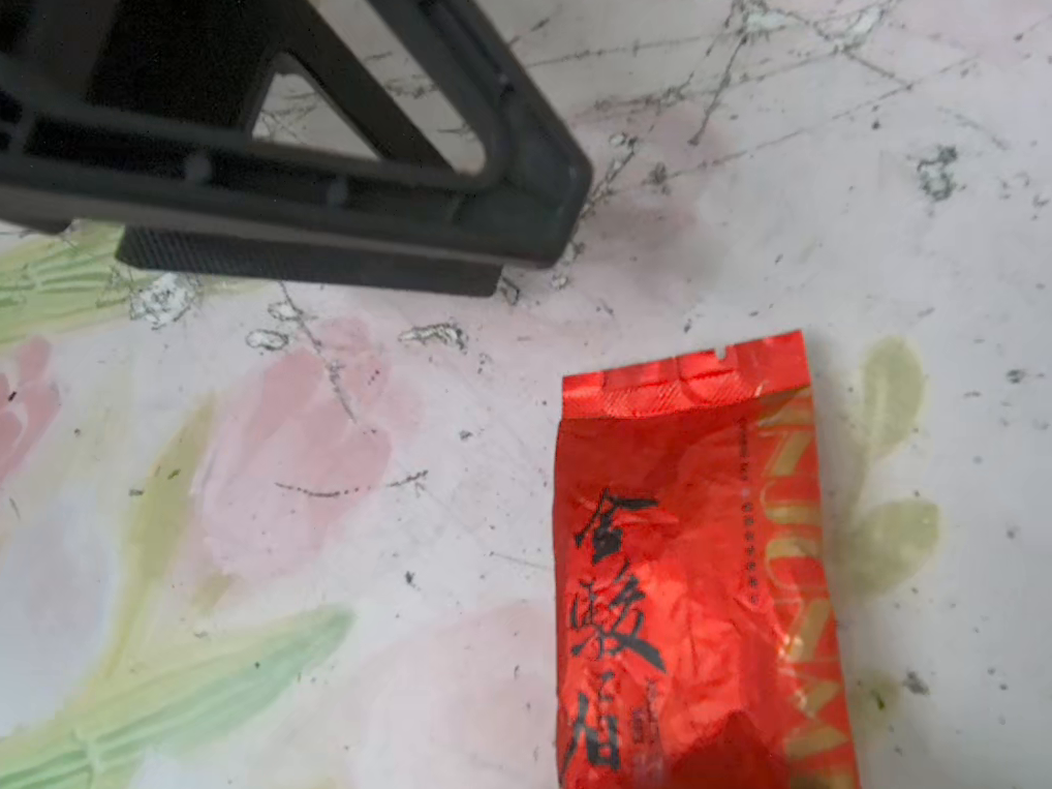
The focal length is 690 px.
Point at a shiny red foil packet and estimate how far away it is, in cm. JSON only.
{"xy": [705, 632], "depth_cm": 12.0}
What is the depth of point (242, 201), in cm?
8.2
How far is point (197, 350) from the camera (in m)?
0.215
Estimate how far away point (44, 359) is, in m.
0.236
